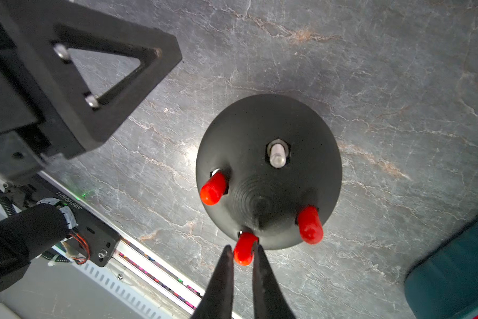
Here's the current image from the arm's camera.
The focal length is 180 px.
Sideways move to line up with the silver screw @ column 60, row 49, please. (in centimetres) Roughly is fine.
Left: 8 cm
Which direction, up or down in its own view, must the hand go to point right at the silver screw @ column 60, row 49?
Up
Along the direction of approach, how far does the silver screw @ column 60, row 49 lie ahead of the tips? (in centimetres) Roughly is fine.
~3 cm
